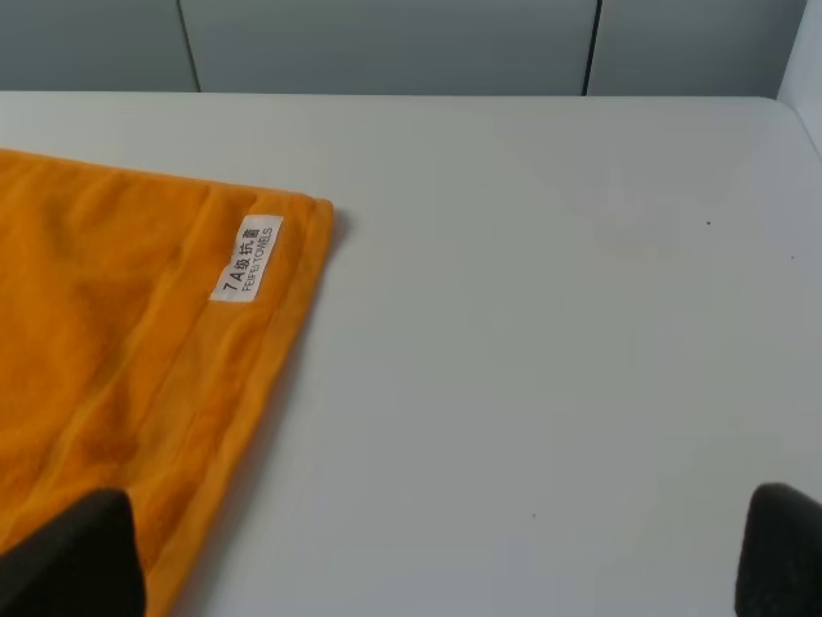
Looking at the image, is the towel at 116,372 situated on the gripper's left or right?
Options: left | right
left
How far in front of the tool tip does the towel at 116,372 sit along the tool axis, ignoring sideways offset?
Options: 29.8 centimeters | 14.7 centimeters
29.8 centimeters
